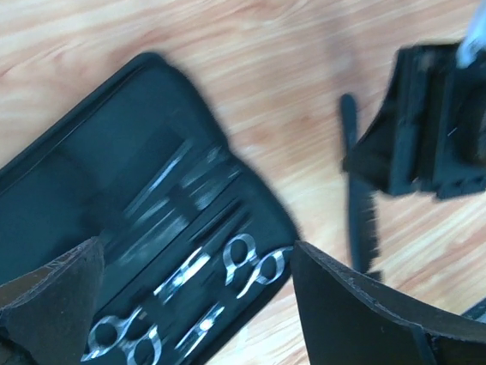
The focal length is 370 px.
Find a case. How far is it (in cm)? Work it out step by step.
Pixel: (131, 176)
Edges: (30, 145), (206, 359)
Span in pixels = √((206 − 30)² + (359 − 145)²) = 277 px
Real span ≈ 21.0 cm
Distance = focal length × real span / span in pixels = 370 × 21.0 / 277 = 28.1 cm
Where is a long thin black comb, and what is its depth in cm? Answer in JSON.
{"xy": [356, 210], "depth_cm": 35.2}
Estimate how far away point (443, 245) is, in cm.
38.7
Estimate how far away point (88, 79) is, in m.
0.278
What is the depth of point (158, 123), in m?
0.273
